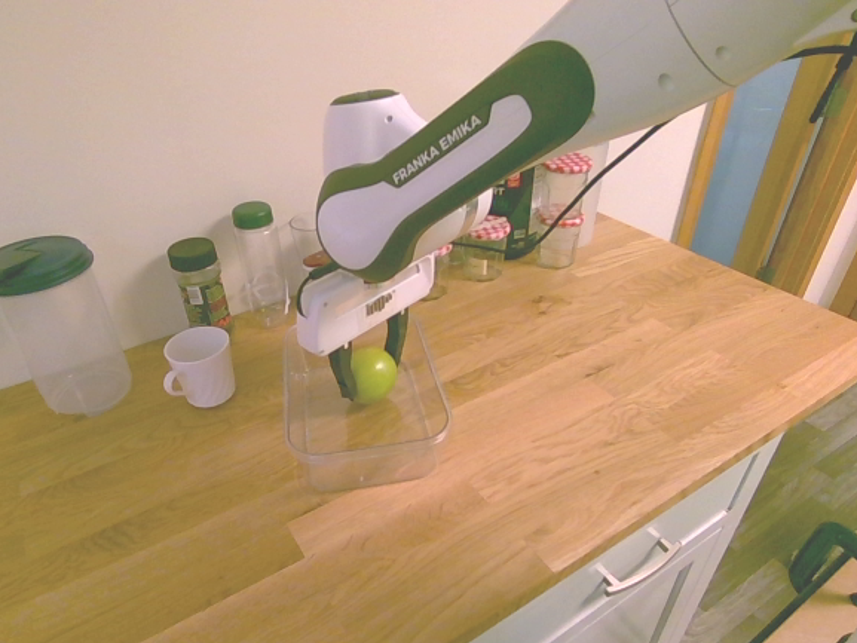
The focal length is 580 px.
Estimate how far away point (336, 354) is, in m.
0.68
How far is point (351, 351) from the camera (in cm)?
68.1
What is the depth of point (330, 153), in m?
0.56
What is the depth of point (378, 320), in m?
0.68
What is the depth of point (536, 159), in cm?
38.7
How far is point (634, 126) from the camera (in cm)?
37.7
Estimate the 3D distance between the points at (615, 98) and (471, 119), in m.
0.09
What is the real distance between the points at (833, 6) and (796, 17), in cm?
1.7
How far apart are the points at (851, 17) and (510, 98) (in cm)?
17.7
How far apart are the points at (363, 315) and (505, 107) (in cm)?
32.8
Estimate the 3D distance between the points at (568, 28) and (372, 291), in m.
0.36
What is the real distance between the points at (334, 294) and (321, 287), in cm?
1.6
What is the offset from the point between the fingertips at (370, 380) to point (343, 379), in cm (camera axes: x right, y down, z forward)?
-3.1, -0.4, -4.6
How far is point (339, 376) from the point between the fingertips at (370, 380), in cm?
5.6
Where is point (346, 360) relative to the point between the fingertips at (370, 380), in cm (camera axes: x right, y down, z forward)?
-2.5, -2.7, -7.3
